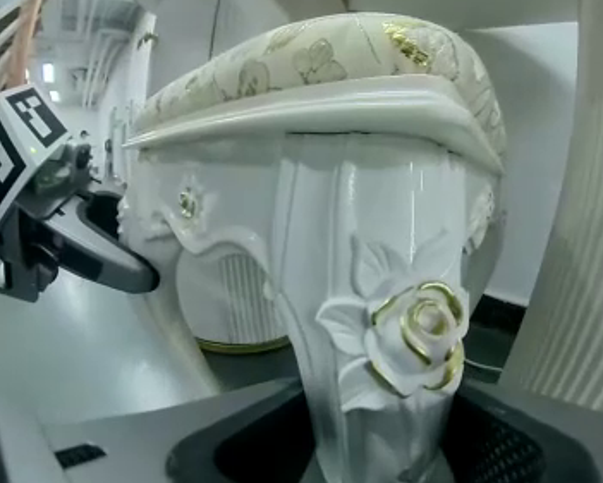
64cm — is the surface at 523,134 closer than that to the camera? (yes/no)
Yes
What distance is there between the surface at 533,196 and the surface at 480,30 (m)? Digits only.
0.386
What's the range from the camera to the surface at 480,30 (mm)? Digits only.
370
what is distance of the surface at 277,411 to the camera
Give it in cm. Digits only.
7.2
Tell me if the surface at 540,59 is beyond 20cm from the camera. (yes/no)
Yes
